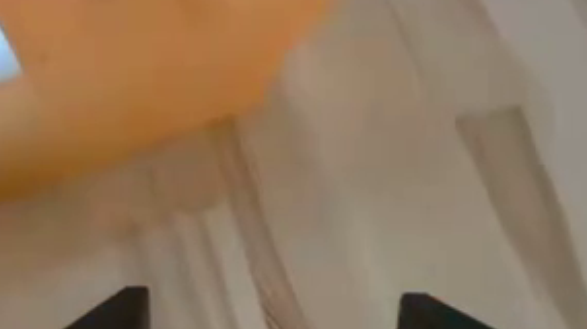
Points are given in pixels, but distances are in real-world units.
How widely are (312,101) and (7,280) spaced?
0.13 metres

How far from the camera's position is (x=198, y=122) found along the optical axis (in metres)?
0.22

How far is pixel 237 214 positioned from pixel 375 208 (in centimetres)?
5.0

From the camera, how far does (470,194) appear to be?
253 millimetres

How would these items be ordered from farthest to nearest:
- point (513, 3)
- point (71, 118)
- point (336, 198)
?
point (513, 3)
point (336, 198)
point (71, 118)

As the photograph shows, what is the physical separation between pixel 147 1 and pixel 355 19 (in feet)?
0.28

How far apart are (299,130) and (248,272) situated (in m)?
0.06

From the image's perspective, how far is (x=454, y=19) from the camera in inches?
11.65

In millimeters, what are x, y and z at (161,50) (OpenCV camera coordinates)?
(-34, -29, 168)

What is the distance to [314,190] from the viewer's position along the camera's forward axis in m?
0.24

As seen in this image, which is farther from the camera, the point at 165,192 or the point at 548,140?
the point at 548,140

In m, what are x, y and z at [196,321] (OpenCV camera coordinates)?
(-0.030, 0.049, 0.201)

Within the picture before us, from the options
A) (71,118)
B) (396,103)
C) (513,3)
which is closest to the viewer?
(71,118)

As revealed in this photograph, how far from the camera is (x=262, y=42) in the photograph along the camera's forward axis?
190mm

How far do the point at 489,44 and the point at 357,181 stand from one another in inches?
3.82

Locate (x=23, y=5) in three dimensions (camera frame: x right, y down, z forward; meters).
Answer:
(-0.100, -0.059, 0.241)

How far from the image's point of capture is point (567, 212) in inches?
10.26

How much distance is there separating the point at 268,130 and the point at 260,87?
0.063 feet

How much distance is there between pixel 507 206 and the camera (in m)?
0.26

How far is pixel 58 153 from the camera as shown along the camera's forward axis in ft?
0.62

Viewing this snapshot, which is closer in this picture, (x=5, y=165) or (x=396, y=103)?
(x=5, y=165)

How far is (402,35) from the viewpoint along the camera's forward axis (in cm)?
28.3

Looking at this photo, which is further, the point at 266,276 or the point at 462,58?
the point at 462,58
